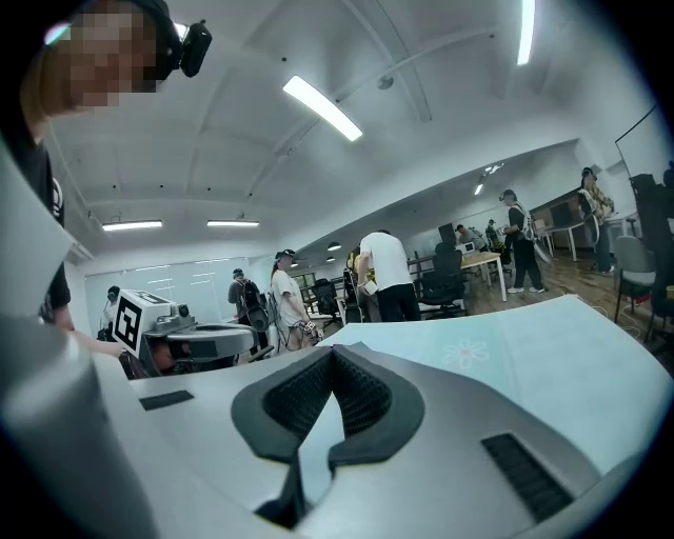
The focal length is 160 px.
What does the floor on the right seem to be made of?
Wood or wood-look planks
Determine whether the point at (393, 278) or the point at (407, 167) is closer to the camera.
The point at (393, 278) is closer.
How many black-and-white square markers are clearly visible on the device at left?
One
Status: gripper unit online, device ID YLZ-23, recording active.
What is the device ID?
The device ID is YLZ-23.
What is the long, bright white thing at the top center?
A ceiling light
